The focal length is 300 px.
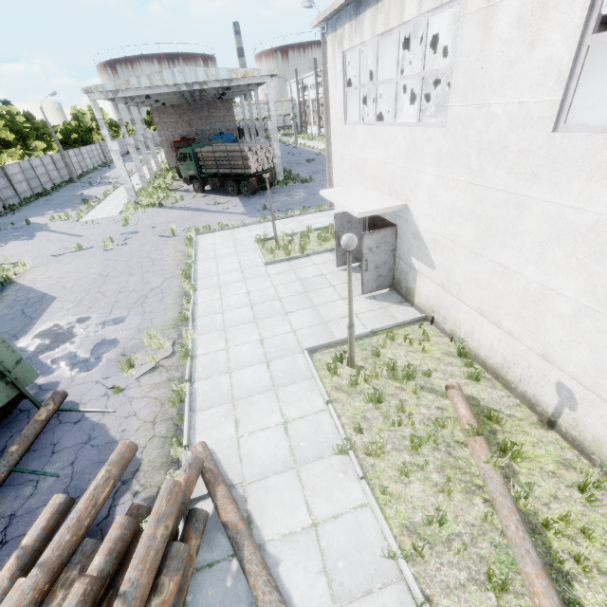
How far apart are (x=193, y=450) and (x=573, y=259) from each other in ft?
23.9

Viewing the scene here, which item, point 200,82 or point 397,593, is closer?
point 397,593

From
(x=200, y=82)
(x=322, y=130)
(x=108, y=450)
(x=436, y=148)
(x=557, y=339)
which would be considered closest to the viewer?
(x=557, y=339)

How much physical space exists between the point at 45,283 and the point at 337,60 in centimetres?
1553

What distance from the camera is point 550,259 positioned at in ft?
16.5

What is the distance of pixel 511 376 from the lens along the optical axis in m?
6.41

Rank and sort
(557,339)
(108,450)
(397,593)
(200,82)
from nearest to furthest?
(397,593)
(557,339)
(108,450)
(200,82)

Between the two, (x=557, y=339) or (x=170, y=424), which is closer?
(x=557, y=339)

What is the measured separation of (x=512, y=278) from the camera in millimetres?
5828

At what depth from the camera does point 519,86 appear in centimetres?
487

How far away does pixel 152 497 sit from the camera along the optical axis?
547 centimetres

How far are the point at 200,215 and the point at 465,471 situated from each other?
68.3 ft

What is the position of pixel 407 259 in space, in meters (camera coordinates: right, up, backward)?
(3.15, 1.34, -9.21)

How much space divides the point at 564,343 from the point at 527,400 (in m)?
1.65

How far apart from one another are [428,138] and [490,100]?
1801mm

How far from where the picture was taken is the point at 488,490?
15.8ft

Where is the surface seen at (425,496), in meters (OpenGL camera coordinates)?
(2.02, -3.20, -5.04)

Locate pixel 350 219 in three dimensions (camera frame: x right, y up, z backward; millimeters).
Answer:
(1745, 3120, -11281)

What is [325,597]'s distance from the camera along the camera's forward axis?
4109mm

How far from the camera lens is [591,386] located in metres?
4.89

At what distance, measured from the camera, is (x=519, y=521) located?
436 cm

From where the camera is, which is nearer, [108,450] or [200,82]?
[108,450]

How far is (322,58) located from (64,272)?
16.8m
